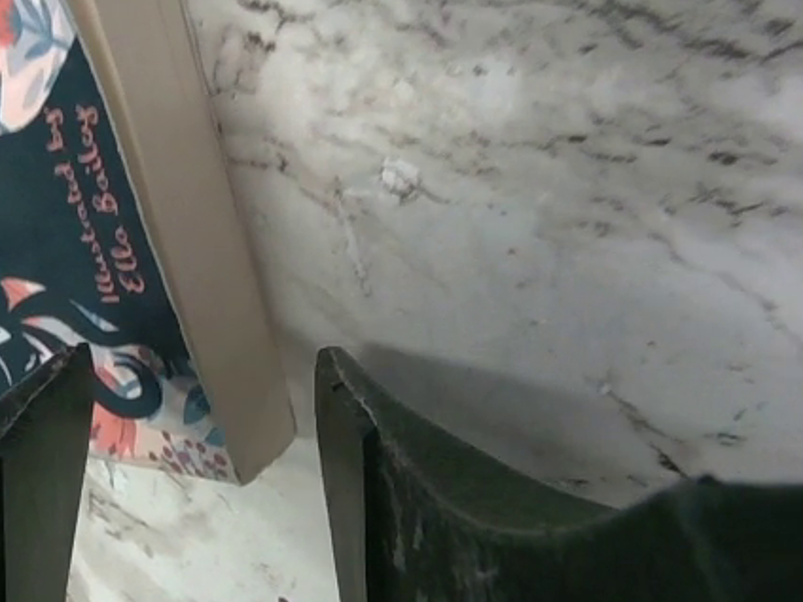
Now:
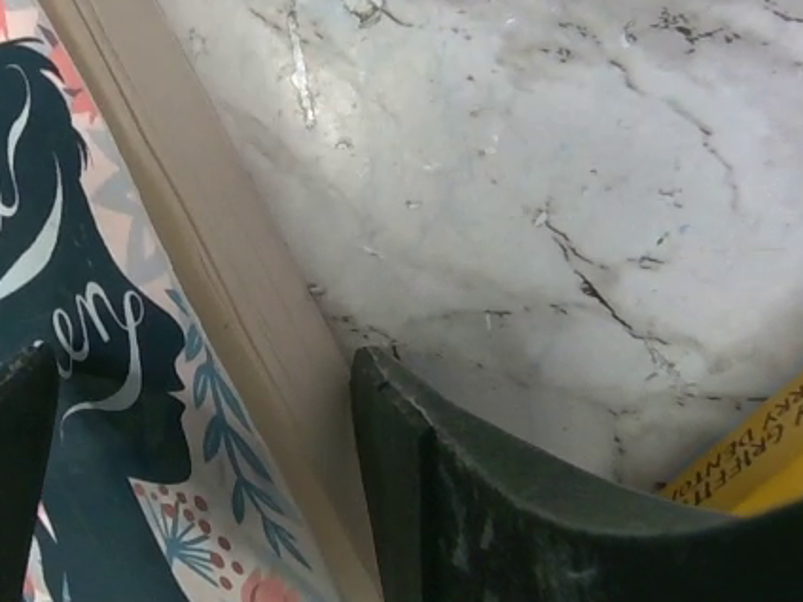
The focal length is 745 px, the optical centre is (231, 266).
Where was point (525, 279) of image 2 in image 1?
[597, 448]
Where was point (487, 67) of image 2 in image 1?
[527, 240]
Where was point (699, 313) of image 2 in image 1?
hidden
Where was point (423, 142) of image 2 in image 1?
[475, 312]
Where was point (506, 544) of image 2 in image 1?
on the gripper
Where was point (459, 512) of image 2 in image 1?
on the gripper
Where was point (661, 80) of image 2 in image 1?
[709, 253]
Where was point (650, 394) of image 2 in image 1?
hidden
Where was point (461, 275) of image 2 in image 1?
[531, 441]
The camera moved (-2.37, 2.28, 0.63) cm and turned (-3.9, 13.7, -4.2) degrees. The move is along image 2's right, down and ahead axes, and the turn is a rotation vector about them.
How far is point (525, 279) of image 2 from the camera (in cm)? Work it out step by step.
Match in image 1: (597, 448)
Lens distortion: small
Corrected for the turn = (597, 448) rotated by (3.9, -13.7, 4.2) degrees = (381, 400)
Shift in x = 381 - 525 = -144 px
Pixels from centre = 381 - 231 = 150 px
Depth = (focal length * move right - pixels from centre * move ahead) / shift = (745 * (-2.37) - 150 * 0.63) / (-144) = (-1765.65 - 94.5) / (-144) = -1860.15 / (-144) = 12.9 cm
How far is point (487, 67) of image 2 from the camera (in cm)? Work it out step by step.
Match in image 1: (527, 240)
Lens distortion: small
Corrected for the turn = (527, 240) rotated by (3.9, -13.7, 4.2) degrees = (339, 206)
Shift in x = 339 - 487 = -148 px
Pixels from centre = 339 - 231 = 108 px
Depth = (focal length * move right - pixels from centre * move ahead) / shift = (745 * (-2.37) - 108 * 0.63) / (-148) = (-1765.65 - 68.04) / (-148) = -1833.69 / (-148) = 12.4 cm
